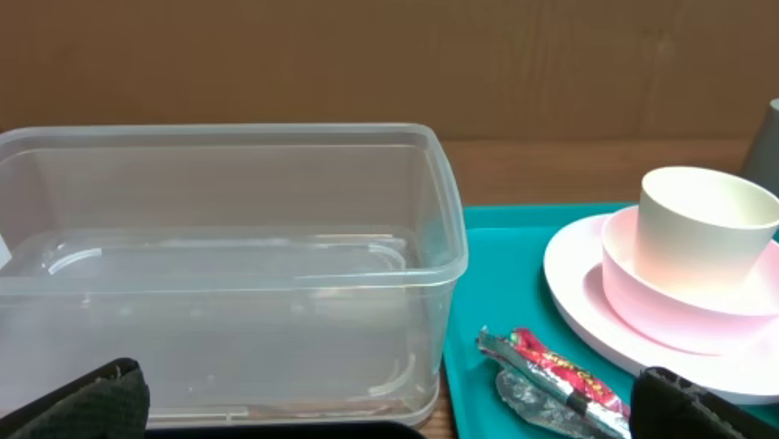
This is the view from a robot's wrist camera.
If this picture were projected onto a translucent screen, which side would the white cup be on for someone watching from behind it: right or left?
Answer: left
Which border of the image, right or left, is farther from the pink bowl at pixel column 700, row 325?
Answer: left
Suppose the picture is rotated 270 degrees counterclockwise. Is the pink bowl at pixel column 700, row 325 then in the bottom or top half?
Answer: bottom
